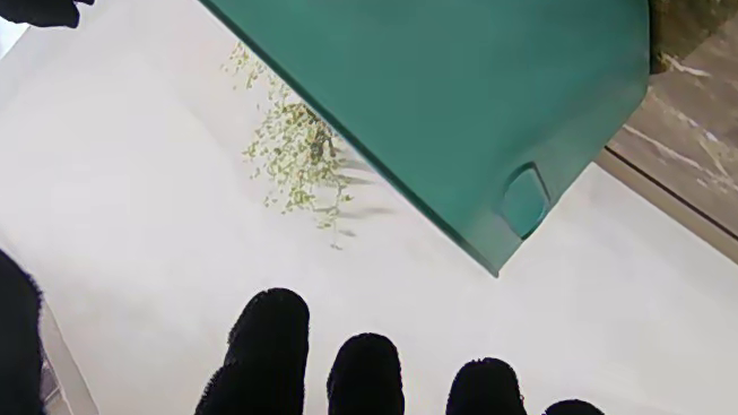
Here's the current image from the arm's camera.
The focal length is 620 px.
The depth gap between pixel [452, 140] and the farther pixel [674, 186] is 0.238 m.
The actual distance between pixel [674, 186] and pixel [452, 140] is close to 0.314 m.
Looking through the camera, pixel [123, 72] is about 0.941 m away.
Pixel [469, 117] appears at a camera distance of 0.277 m.
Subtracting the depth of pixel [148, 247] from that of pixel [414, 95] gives -0.517 m.
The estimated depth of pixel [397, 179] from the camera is 0.273 m.
